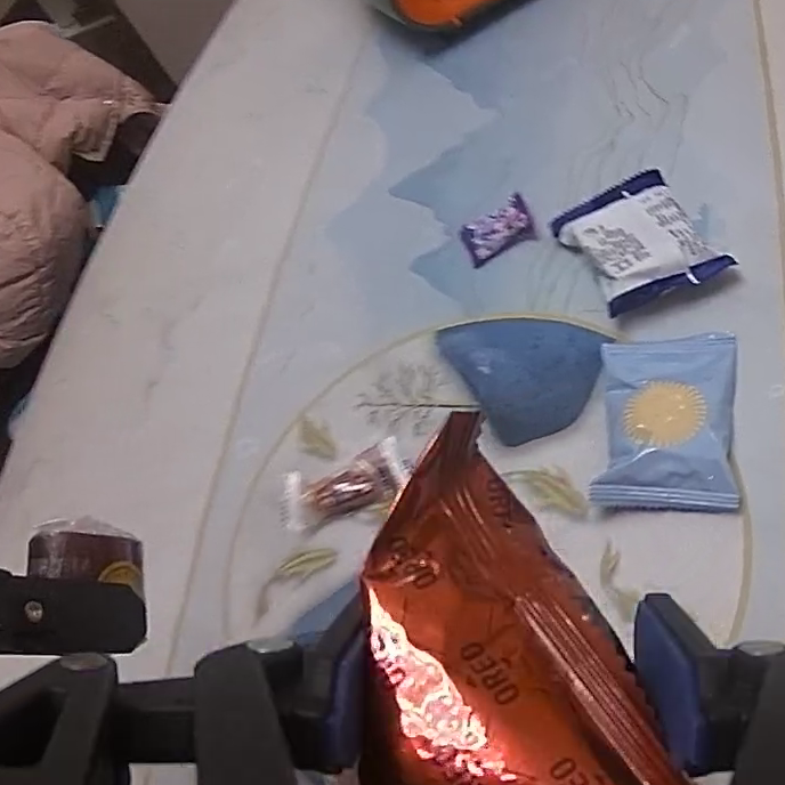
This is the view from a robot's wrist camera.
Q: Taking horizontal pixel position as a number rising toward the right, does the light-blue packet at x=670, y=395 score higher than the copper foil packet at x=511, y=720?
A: yes
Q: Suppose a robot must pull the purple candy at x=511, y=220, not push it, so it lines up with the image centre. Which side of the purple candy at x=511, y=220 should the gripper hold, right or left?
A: left
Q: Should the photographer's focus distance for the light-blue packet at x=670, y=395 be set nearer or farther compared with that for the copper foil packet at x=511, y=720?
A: farther
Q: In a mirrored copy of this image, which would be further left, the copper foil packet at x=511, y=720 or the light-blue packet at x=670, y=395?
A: the light-blue packet
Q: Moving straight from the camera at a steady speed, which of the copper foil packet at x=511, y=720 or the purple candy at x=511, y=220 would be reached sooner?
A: the copper foil packet
